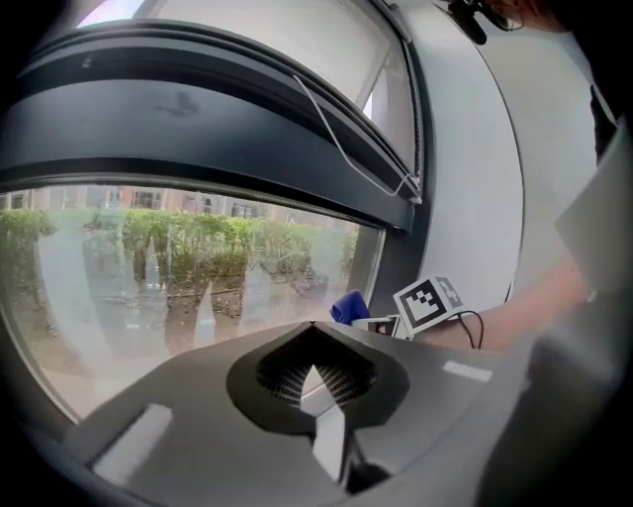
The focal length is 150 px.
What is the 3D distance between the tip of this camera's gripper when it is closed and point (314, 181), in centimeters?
13.1

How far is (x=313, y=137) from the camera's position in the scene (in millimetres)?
131

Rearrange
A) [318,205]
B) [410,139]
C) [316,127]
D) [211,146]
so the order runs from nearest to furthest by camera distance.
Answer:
1. [211,146]
2. [316,127]
3. [318,205]
4. [410,139]

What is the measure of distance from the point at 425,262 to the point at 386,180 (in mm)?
285

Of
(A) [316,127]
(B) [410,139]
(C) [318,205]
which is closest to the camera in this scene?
(A) [316,127]

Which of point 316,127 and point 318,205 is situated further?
point 318,205

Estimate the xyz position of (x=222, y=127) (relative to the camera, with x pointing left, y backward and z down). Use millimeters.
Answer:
(69, -81, -93)

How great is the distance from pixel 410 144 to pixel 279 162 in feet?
1.36

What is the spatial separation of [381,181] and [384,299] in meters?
0.35

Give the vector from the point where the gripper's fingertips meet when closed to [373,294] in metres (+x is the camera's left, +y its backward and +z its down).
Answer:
(-0.180, -0.340, 0.083)

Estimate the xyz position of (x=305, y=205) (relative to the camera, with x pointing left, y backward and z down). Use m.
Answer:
(0.014, -0.219, -0.070)

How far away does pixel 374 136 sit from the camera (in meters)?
0.17

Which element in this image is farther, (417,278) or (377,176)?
(417,278)

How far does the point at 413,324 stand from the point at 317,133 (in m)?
0.26

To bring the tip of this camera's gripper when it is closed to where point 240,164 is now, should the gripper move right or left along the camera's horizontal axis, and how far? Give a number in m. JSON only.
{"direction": "left", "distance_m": 0.065}

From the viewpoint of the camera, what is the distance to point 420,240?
355 mm

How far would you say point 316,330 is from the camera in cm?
9.7

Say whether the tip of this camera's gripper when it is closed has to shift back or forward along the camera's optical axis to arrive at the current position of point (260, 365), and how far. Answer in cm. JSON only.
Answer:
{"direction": "back", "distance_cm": 5.4}

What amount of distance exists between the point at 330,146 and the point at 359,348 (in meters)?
0.19

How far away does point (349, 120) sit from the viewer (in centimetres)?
13.1

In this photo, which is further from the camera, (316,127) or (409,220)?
(409,220)

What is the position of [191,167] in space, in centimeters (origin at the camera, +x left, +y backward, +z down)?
(9.7, -8.8, -6.6)

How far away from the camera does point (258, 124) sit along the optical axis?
9.7 cm

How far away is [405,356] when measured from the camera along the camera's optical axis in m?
0.06

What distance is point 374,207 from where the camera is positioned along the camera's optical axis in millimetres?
225

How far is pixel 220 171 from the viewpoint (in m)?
0.10

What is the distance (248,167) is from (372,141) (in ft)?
0.53
